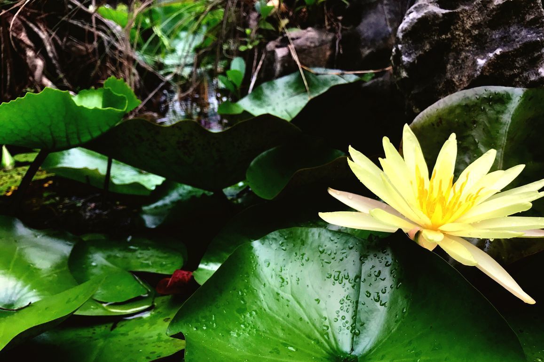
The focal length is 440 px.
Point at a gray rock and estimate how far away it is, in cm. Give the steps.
Pixel: (304, 49)
Opposite edges: (262, 65), (335, 38)
Size in pixels = √((335 − 262)² + (65 − 38)²) = 78 px
Real size ≈ 9.3 cm
Depth = focal length × real size ÷ size in pixels = 440 × 9.3 ÷ 78 = 52.5 cm
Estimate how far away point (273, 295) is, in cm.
24.2
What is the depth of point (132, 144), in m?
0.333
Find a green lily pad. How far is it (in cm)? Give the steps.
Pixel: (193, 149)
Opposite edges: (87, 147), (298, 134)
Size in pixels = √((298 − 87)² + (147 − 134)²) = 211 px
Real size ≈ 16.4 cm
Depth = focal length × real size ÷ size in pixels = 440 × 16.4 ÷ 211 = 34.2 cm
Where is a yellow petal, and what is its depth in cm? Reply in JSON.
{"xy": [520, 223], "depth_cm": 22.2}
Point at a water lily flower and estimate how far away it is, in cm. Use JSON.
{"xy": [445, 204], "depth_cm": 22.3}
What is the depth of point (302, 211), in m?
0.326
